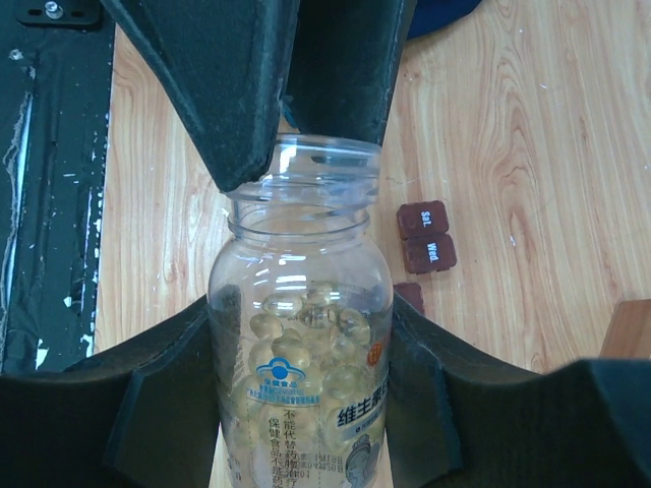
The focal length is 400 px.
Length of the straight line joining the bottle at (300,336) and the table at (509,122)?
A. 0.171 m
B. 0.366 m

B

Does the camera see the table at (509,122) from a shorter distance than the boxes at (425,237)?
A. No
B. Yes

A

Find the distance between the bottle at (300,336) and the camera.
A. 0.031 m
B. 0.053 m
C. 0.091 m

C

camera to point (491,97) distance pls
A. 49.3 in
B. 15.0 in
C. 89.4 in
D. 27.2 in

B

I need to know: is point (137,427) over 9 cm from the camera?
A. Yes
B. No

B

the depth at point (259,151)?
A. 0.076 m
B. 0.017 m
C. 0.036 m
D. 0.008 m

A

